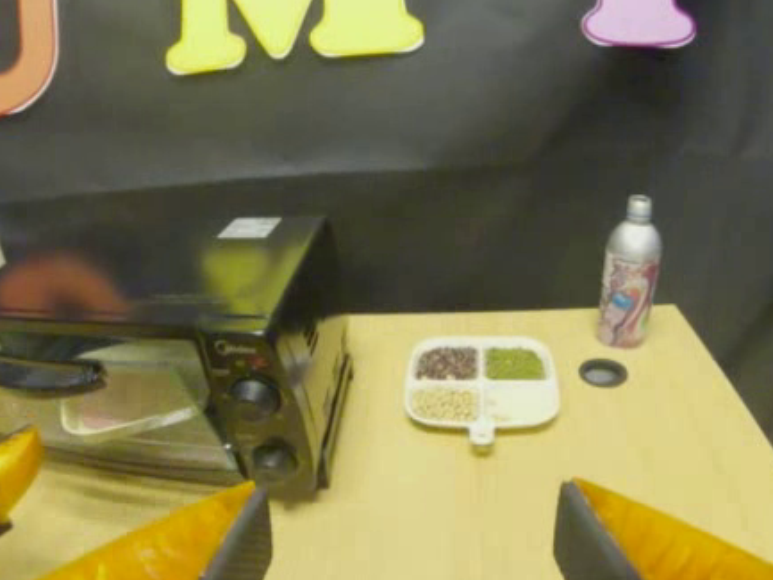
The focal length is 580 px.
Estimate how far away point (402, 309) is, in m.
0.89
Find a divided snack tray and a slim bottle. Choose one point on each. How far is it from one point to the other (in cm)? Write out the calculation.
Divided snack tray: at (481, 379), depth ≈ 59.6 cm
Slim bottle: at (632, 248), depth ≈ 61.1 cm
Offset in the image plane ≈ 23.6 cm
Depth offset = 61.1 − 59.6 = 1.5 cm
Total distance = √(offset in the image plane² + depth offset²) = √(23.6² + 1.5²) = 23.6 cm
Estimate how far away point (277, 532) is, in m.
0.42
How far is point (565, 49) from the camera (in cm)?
70.4
